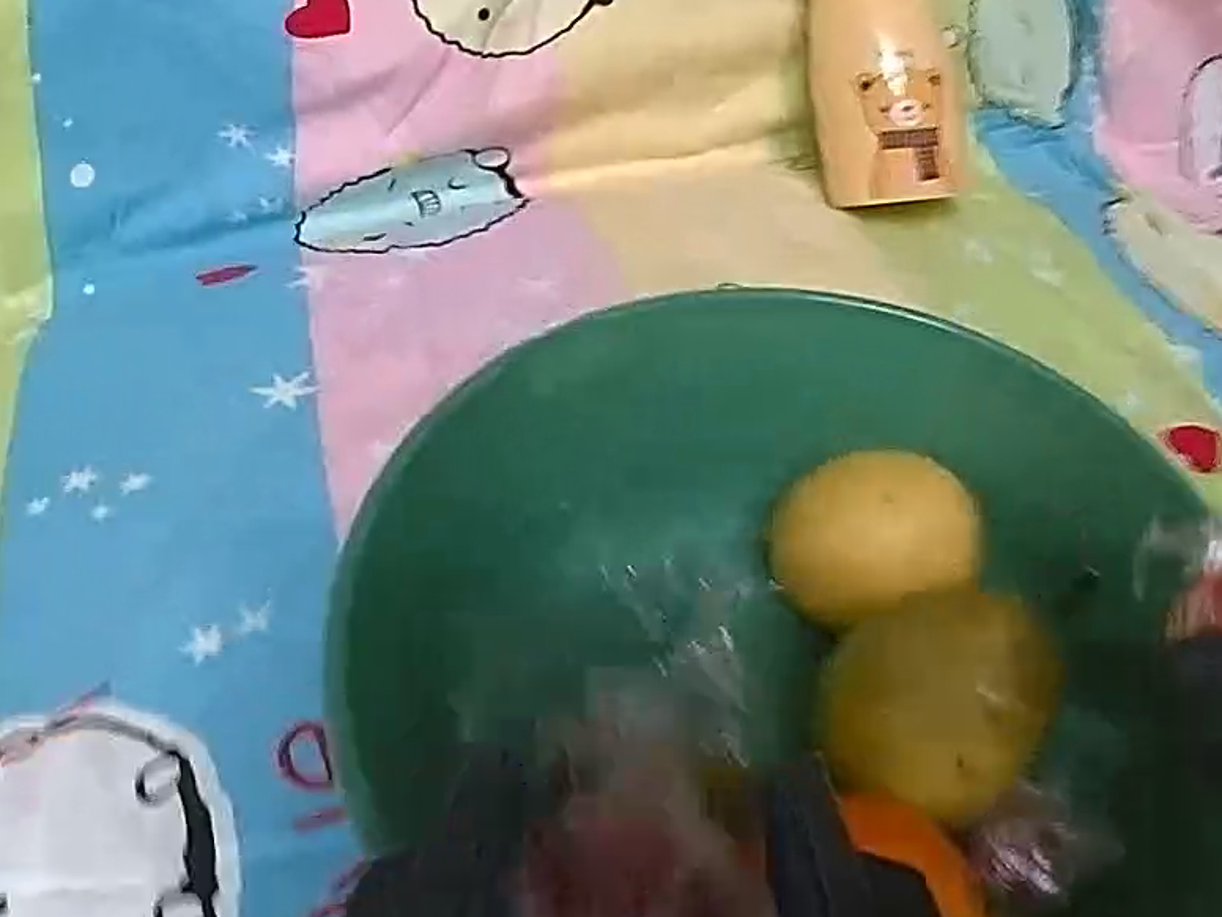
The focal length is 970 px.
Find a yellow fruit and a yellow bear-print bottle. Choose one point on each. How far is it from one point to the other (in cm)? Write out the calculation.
Yellow fruit: pixel (879, 533), depth ≈ 23.7 cm
Yellow bear-print bottle: pixel (879, 52), depth ≈ 37.6 cm
Gap across the image ≈ 21.5 cm
Depth gap = 37.6 - 23.7 = 13.9 cm
Distance = sqrt(gap across the image^2 + depth gap^2) = sqrt(21.5^2 + 13.9^2) = 25.6 cm
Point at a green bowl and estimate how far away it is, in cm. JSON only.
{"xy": [399, 580], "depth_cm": 19.3}
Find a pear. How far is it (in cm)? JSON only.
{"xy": [942, 706], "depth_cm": 19.8}
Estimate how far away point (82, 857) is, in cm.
20.7
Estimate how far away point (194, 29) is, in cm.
33.0
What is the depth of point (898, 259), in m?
0.401
